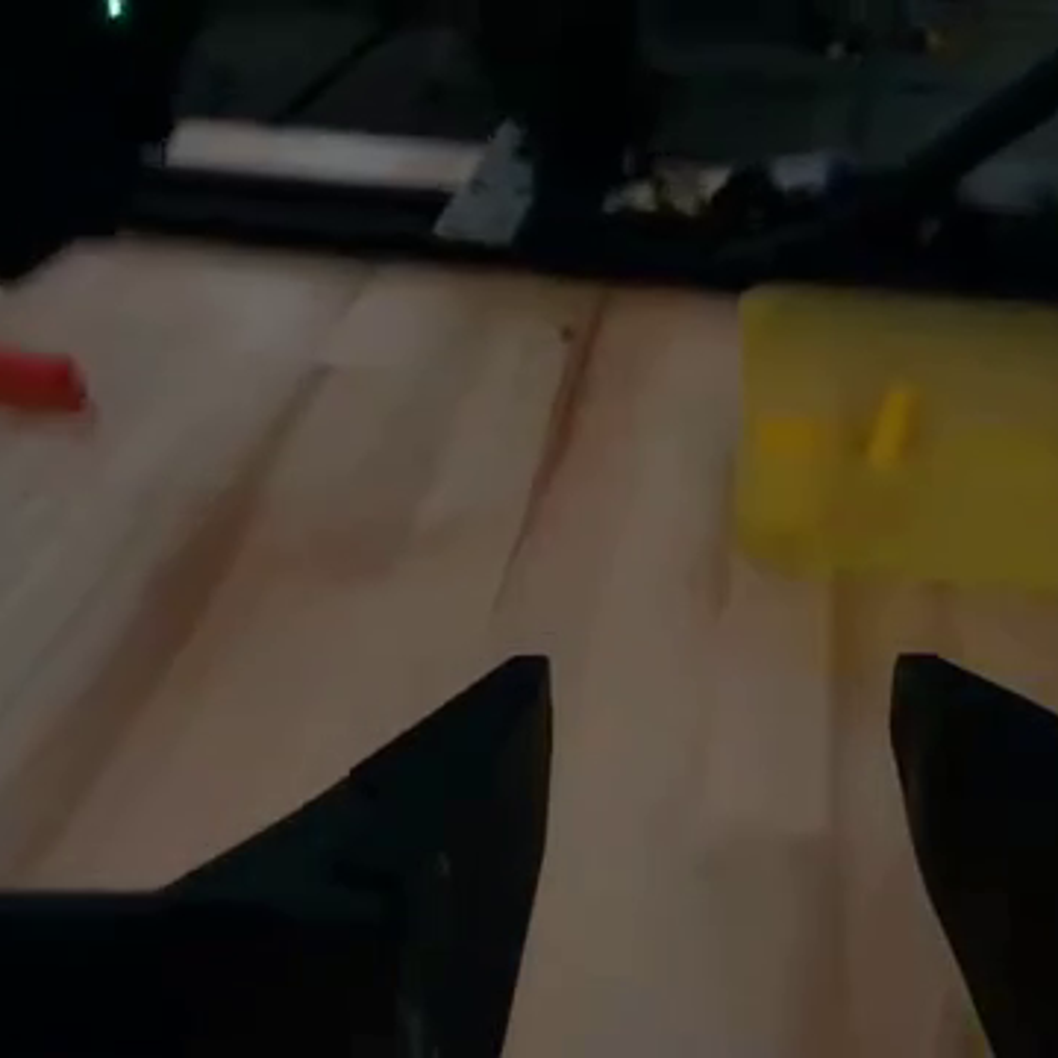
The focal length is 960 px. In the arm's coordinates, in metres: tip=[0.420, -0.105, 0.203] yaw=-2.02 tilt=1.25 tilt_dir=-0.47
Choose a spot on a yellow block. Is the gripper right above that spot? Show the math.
Yellow block: pixel (889, 383)
Going straight down, the gripper lands: below the picture
Offset right in the picture ≈ 0.120 m
Offset up in the picture ≈ 0.332 m
Picture right, in the arm's axes = (cos(yaw), sin(yaw)) = (cos(-2.02), sin(-2.02)) = (-0.434, -0.901)
Picture up, in the arm's axes = (-sin(yaw), cos(yaw)) = (0.901, -0.434)
Move = offset right × picture right + offset up × picture up = 0.120 × (-0.434, -0.901) + 0.332 × (0.901, -0.434) = (0.247, -0.252) m
Goal = tip + move = (0.420, -0.105) + (0.247, -0.252) = (0.667, -0.357) m
Length of the move = √(0.247² + (-0.252)²) = 0.353 m
Lined up (within 0.02 m)? 0.353 ≥ 0.02, so no
